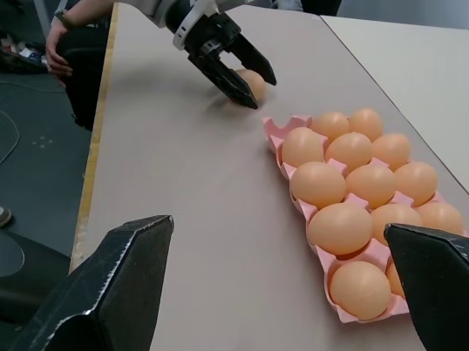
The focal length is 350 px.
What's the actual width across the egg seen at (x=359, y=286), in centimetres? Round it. 4
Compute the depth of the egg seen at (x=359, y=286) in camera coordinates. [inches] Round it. 9
